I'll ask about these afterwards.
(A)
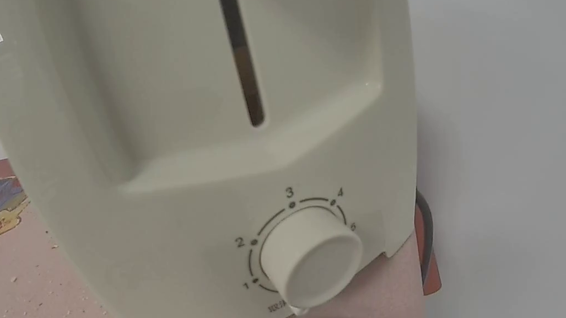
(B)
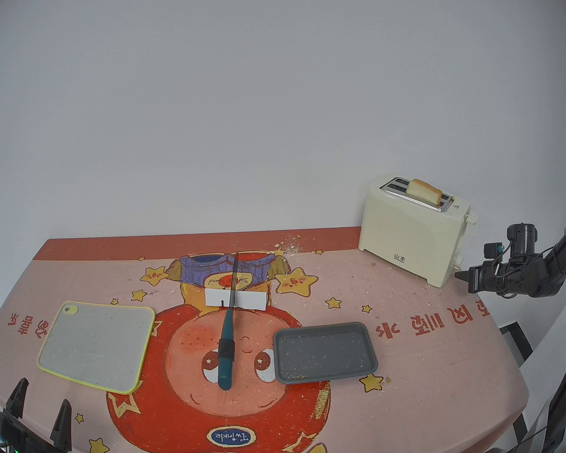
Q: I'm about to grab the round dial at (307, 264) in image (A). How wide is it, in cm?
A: 2.7
